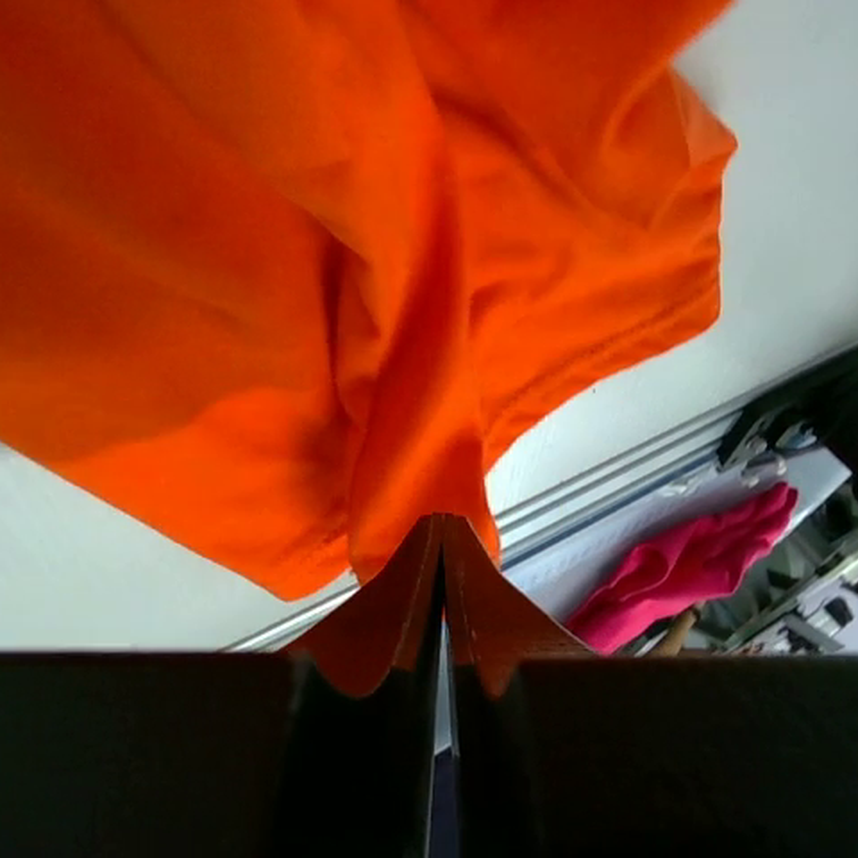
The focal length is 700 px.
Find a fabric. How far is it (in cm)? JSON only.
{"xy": [698, 562], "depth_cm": 52.0}
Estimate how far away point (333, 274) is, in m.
0.158
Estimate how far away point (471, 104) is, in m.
0.138
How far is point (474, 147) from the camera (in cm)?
14.7
